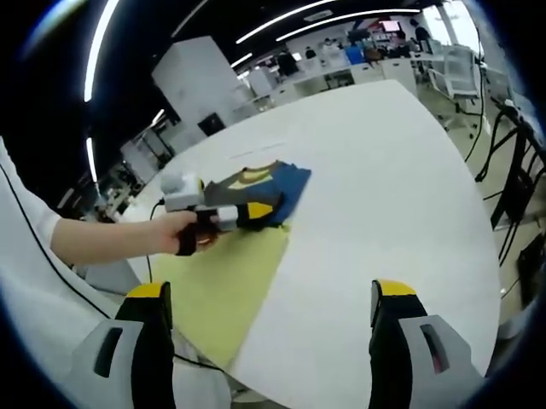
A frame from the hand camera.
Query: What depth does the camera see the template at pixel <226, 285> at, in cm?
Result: From the lens, the template at pixel <226, 285> is about 26.5 cm away.
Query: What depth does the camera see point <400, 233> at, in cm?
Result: From the lens, point <400, 233> is about 18.7 cm away.
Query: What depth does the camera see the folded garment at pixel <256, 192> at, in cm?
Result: From the lens, the folded garment at pixel <256, 192> is about 41.8 cm away.
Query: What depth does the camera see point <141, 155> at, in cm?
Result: From the lens, point <141, 155> is about 472.2 cm away.
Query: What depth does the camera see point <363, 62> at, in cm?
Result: From the lens, point <363, 62> is about 142.6 cm away.
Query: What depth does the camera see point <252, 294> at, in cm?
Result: From the lens, point <252, 294> is about 23.4 cm away.
